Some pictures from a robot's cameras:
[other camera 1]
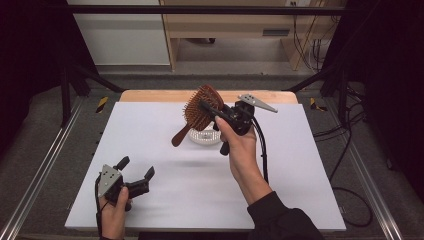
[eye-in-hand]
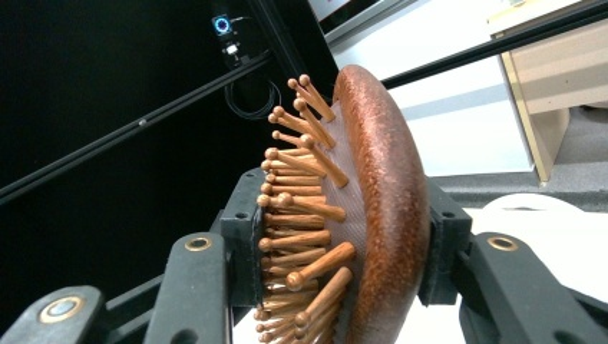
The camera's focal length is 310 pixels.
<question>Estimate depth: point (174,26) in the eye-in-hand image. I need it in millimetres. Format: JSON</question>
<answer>{"value_mm": 1226}</answer>
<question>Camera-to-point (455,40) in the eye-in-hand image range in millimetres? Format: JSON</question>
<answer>{"value_mm": 1199}</answer>
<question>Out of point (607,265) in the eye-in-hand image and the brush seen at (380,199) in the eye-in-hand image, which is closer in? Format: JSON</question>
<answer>{"value": "brush seen at (380,199) in the eye-in-hand image"}</answer>
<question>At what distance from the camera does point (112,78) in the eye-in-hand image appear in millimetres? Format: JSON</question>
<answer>{"value_mm": 1096}</answer>
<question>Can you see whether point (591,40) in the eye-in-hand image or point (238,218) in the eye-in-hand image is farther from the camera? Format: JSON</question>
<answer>{"value": "point (591,40) in the eye-in-hand image"}</answer>
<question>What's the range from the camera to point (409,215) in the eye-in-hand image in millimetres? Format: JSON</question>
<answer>{"value_mm": 65}</answer>
